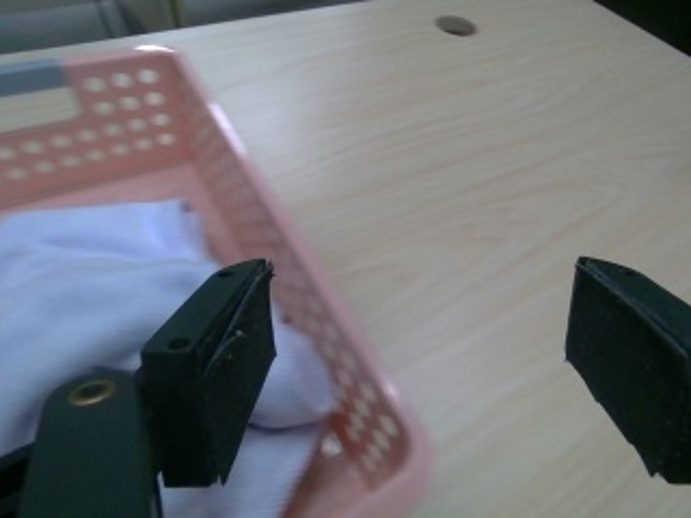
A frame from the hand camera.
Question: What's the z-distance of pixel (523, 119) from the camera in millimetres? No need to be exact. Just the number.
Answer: 433

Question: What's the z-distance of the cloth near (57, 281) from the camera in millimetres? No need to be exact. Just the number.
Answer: 232

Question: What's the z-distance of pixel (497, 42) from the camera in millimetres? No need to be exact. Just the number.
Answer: 524

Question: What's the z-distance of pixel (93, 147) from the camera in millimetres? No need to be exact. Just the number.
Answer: 317

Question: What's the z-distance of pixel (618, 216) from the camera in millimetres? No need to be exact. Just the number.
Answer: 361

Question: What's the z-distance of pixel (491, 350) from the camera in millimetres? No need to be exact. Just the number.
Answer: 279

